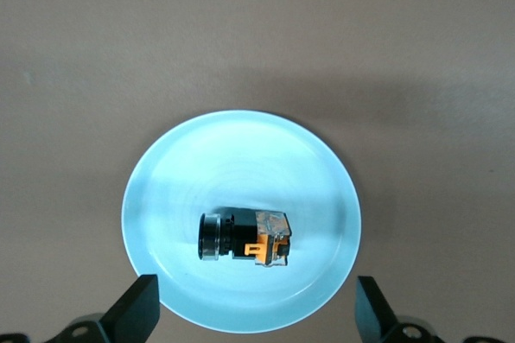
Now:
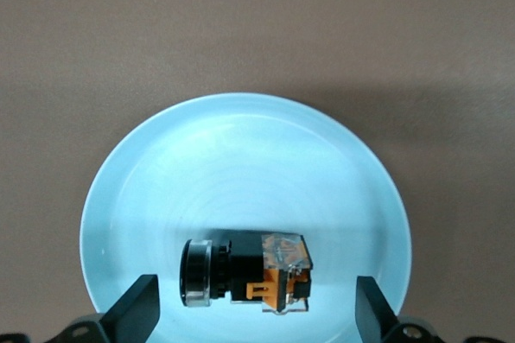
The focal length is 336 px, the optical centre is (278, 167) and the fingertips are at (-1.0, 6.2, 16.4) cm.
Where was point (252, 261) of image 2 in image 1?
[249, 229]
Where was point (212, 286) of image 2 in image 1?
[221, 246]
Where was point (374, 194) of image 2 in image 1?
[336, 182]
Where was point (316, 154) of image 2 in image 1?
[296, 153]
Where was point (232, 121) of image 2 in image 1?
[237, 128]
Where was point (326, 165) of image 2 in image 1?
[302, 161]
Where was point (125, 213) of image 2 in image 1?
[154, 194]
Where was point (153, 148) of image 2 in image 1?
[177, 146]
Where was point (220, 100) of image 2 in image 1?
[229, 115]
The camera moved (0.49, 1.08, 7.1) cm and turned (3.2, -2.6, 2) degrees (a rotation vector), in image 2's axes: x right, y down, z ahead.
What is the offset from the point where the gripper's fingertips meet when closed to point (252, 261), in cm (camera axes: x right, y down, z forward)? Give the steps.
Match in image 1: (249, 229)
Lens distortion: small
Without the rotation = (249, 229) rotated by (-3.2, 2.6, -2) degrees = (267, 249)
Shift in x = 267 − 252 = 15 px
Pixels from centre = 267 − 278 = -11 px
Depth = (focal length × move right − pixels from centre × move ahead) / shift = (336 × 0.49 − (-11) × 7.1) / 15 = (164.64 − (-78.1)) / 15 = 242.74 / 15 = 16.2 cm
Right of the camera = (x − centre x) × depth / focal length = (252 − 278) × 16.2 / 336 = -1.3 cm
Down from the camera = (y − centre y) × depth / focal length = (261 − 167) × 16.2 / 336 = 4.5 cm
Offset = (right, down, depth) − fingertips = (-1.3, 4.5, 16.2) − (-1.0, 6.2, 16.4) = (-0.3, -1.7, -0.2) cm
Would the fingertips close on that exact spot? maybe
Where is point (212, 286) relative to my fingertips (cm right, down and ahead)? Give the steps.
Match in image 1: (221, 246)
Lens distortion: small
Without the rotation = (221, 246) rotated by (-3.2, 2.6, -2) degrees = (239, 267)
Shift in x = 239 − 212 = 27 px
Pixels from centre = 239 − 278 = -39 px
Depth = (focal length × move right − pixels from centre × move ahead) / shift = (336 × 0.49 − (-39) × 7.1) / 27 = (164.64 − (-276.9)) / 27 = 441.54 / 27 = 16.4 cm
Right of the camera = (x − centre x) × depth / focal length = (212 − 278) × 16.4 / 336 = -3.2 cm
Down from the camera = (y − centre y) × depth / focal length = (286 − 167) × 16.4 / 336 = 5.8 cm
Offset = (right, down, depth) − fingertips = (-3.2, 5.8, 16.4) − (-1.0, 6.2, 16.4) = (-2.2, -0.4, 0.0) cm
Would the fingertips close on that exact spot? maybe
